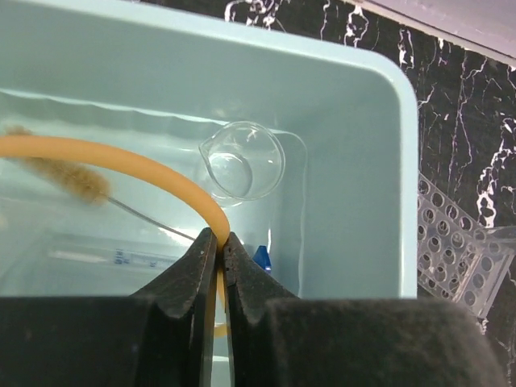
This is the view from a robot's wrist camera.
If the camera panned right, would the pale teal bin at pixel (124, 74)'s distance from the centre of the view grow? yes
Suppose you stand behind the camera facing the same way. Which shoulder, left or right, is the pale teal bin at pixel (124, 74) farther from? right
